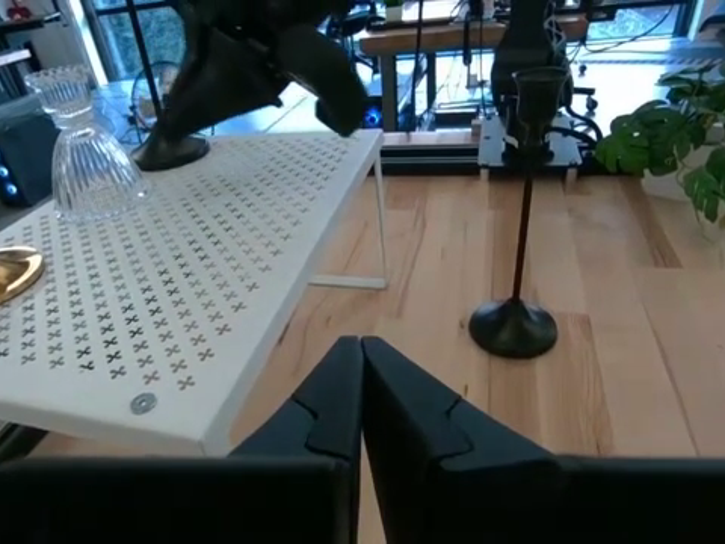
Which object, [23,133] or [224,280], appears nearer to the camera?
[224,280]

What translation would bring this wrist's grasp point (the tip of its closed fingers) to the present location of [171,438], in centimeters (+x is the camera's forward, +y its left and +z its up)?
(5.5, 6.6, -3.8)

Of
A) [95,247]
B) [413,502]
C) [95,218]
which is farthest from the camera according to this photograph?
[95,218]

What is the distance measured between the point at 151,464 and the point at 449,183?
70.2cm

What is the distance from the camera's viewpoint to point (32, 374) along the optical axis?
195mm

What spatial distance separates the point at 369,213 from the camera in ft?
2.129

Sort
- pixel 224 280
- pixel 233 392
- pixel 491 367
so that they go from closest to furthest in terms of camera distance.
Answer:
1. pixel 233 392
2. pixel 224 280
3. pixel 491 367

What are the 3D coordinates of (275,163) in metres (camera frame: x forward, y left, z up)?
(0.380, 0.069, 0.085)

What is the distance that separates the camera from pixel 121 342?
20.8 cm

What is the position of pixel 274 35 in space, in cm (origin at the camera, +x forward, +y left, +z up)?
(29.1, 5.4, 14.3)

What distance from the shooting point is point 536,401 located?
14.59 inches

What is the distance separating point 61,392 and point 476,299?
14.63 inches

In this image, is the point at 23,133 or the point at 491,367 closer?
the point at 491,367

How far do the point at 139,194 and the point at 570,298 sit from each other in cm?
38.3

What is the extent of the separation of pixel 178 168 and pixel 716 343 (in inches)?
17.82

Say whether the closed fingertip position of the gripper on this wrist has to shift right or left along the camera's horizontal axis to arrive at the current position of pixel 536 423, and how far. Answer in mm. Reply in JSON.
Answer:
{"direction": "right", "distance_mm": 122}

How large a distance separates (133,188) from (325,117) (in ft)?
0.505

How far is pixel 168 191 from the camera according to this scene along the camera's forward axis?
355 millimetres

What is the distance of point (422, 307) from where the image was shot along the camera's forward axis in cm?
47.4

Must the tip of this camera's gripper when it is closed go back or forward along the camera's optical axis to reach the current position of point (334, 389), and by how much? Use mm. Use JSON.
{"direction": "back", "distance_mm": 32}

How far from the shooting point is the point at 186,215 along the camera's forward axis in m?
0.316

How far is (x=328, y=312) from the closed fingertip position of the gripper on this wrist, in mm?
371

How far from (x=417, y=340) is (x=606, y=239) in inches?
10.21

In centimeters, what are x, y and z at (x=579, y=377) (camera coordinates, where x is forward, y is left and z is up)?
(38.8, -16.4, -8.0)

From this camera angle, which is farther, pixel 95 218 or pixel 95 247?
pixel 95 218

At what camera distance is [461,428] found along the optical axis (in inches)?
2.62

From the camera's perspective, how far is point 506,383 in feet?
1.273
